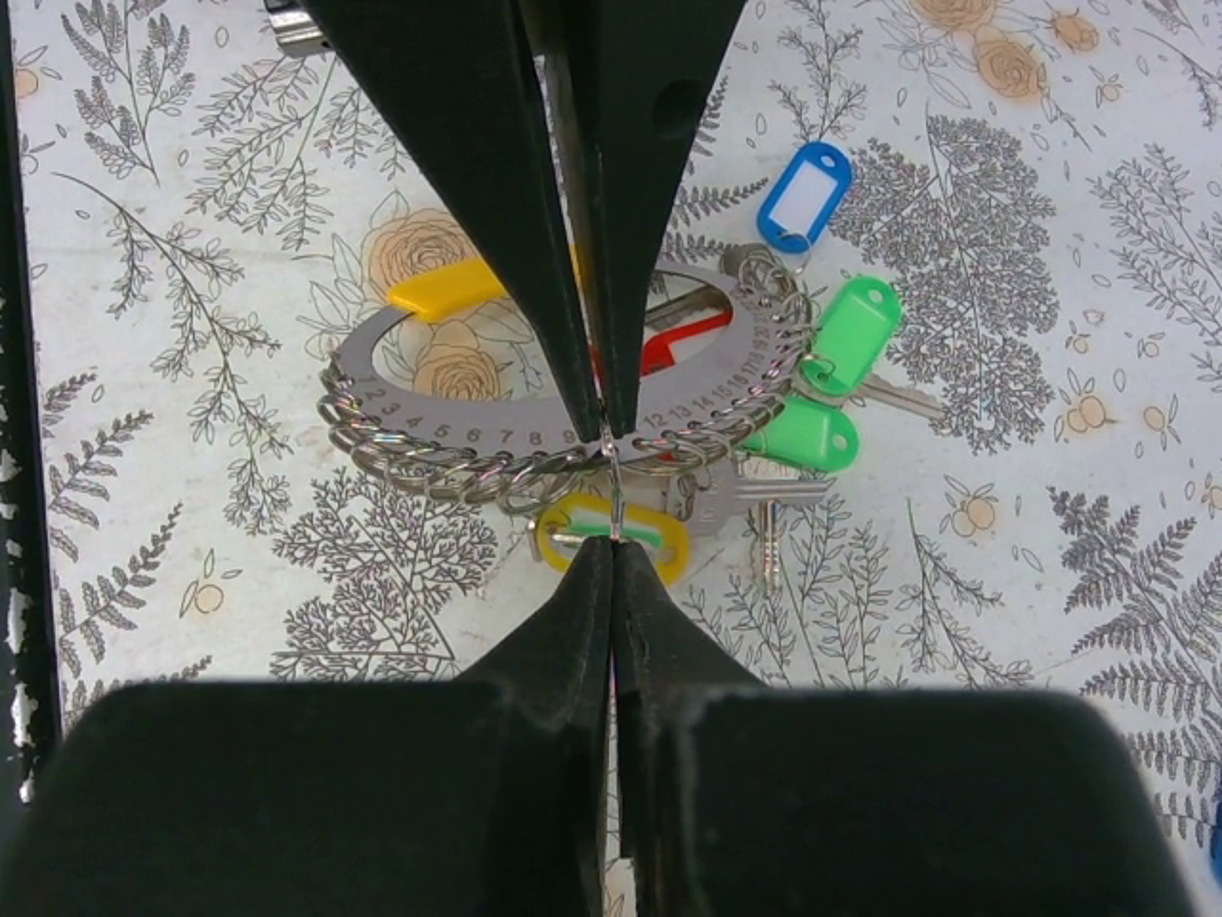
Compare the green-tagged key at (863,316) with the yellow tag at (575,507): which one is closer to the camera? The yellow tag is nearer the lens.
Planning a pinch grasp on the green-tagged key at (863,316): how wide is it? Close to 22mm.
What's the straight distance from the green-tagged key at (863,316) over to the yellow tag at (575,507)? About 124mm apart.
